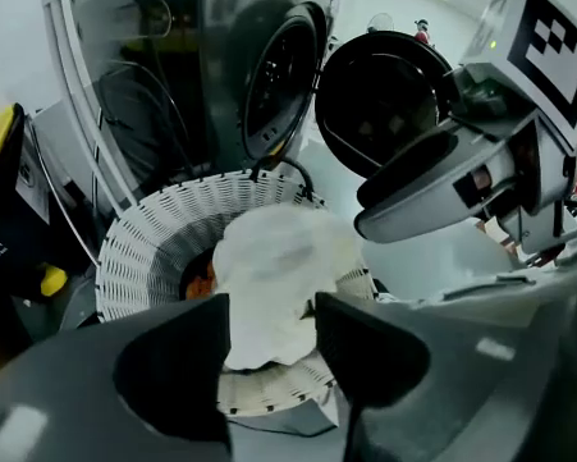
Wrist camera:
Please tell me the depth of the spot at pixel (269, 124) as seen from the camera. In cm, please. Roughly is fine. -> That's 55 cm.
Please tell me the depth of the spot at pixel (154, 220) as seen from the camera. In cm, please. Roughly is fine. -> That's 33 cm.
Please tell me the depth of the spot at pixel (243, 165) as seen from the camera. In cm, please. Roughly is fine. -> That's 43 cm.
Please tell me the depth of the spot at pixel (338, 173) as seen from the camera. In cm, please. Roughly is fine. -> That's 102 cm.
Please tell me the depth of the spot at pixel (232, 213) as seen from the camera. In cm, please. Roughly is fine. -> That's 45 cm.
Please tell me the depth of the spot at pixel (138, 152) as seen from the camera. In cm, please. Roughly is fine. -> That's 43 cm.
